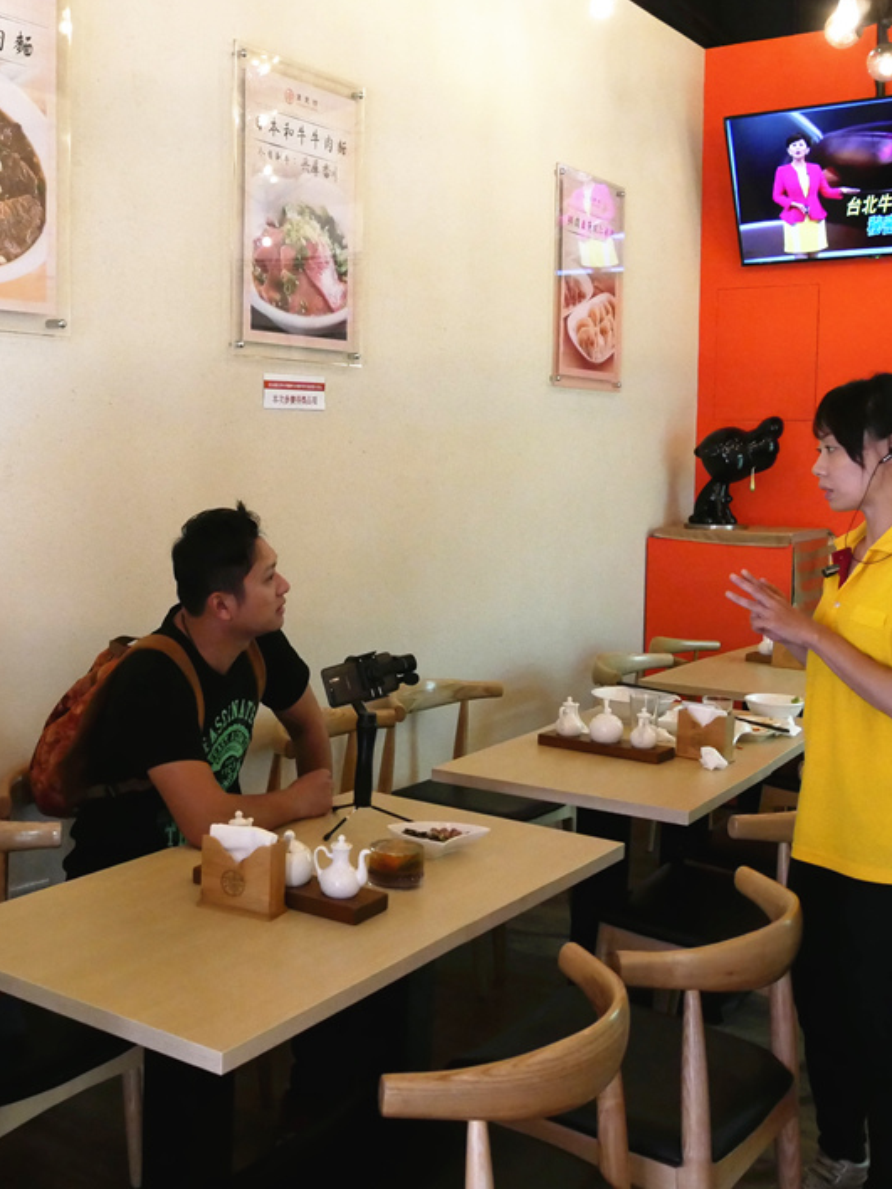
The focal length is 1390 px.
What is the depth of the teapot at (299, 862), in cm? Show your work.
Edges: (291, 830), (293, 887)
Real size ≈ 9.3 cm
Size in pixels = √((293 - 291)² + (887 - 830)²) = 57 px
Distance from the camera = focal length · real size / size in pixels = 1390 · 9.3 / 57 = 226.8 cm
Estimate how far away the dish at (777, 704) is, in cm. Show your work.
Edges: (745, 702), (803, 707)
Real size ≈ 15.8 cm
Size in pixels = √((803 - 745)² + (707 - 702)²) = 58 px
Distance from the camera = focal length · real size / size in pixels = 1390 · 15.8 / 58 = 378.7 cm
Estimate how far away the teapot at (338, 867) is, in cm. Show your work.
Edges: (342, 835), (342, 899)
Real size ≈ 10.5 cm
Size in pixels = 899 - 835 = 64 px
Distance from the camera = focal length · real size / size in pixels = 1390 · 10.5 / 64 = 228.0 cm
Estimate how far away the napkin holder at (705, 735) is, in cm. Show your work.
Edges: (699, 702), (699, 760)
Real size ≈ 13.4 cm
Size in pixels = 760 - 702 = 58 px
Distance from the camera = focal length · real size / size in pixels = 1390 · 13.4 / 58 = 321.1 cm
